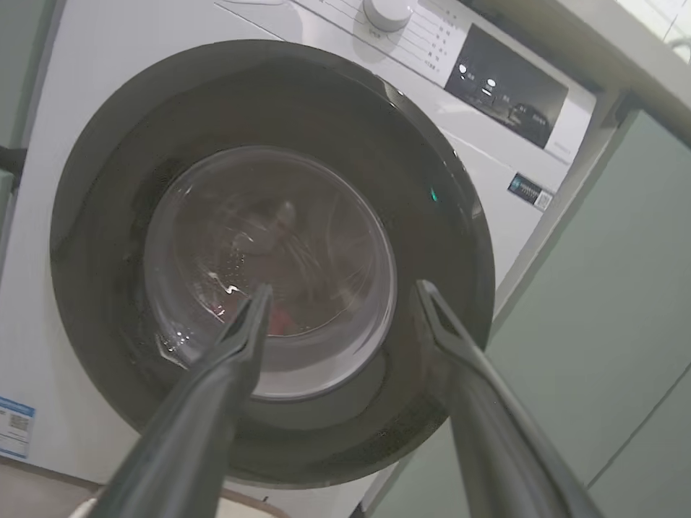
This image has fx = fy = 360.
Of point x=110, y=159 and the red clothes @ x=284, y=320, the one farther from the camera is the red clothes @ x=284, y=320.
The depth of point x=677, y=367 is 24.5 inches.
Point x=189, y=72 has a depth from the camera of 12.9 inches.
Between point x=634, y=189 and point x=102, y=357, the more distant from the lens is point x=634, y=189.
By my estimate, point x=520, y=196 is 18.6 inches from the camera.
